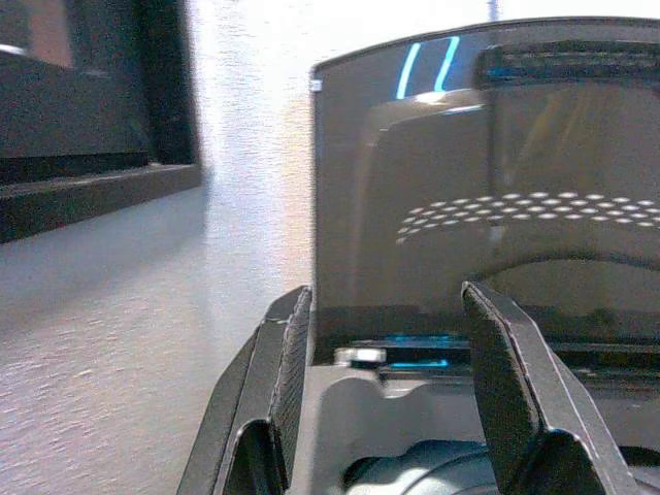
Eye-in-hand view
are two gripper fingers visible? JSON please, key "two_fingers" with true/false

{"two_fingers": true}

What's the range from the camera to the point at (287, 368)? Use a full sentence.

Seen from the camera, the point at (287, 368) lies at a depth of 8.0 cm.

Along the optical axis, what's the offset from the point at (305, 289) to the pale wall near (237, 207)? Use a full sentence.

How much farther the pale wall near (237, 207) is than the point at (305, 289) from the camera: 40.9 cm.

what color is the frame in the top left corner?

Black or very dark grey

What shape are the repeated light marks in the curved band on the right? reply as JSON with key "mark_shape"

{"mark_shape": "small ovals"}

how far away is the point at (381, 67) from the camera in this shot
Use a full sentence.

The photo places the point at (381, 67) at a depth of 35.2 cm.

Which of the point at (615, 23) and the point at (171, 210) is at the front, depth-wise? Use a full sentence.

In the comparison between the point at (615, 23) and the point at (171, 210), the closer to the camera is the point at (615, 23).

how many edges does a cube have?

12 edges

